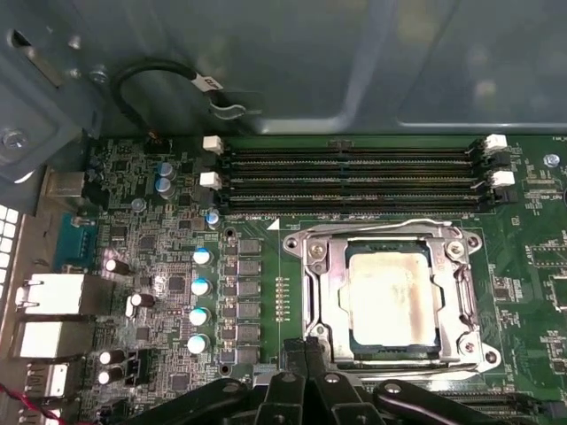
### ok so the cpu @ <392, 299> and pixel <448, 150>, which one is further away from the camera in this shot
pixel <448, 150>

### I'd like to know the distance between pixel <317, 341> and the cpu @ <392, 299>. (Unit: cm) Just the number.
4.1

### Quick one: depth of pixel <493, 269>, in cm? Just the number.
17.8

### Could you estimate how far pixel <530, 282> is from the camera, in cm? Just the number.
17.6

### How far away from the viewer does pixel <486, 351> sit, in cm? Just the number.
16.5

